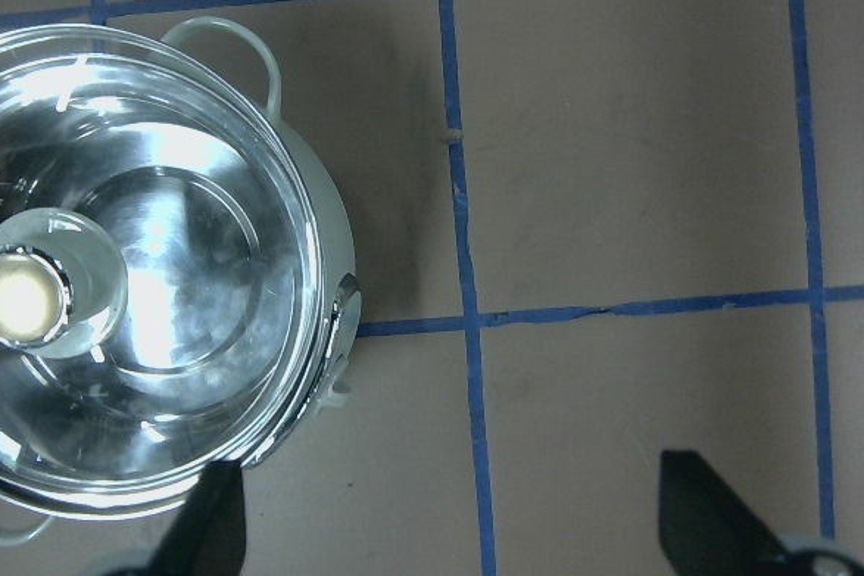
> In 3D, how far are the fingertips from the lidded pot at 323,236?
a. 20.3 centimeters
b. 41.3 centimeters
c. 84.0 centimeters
a.
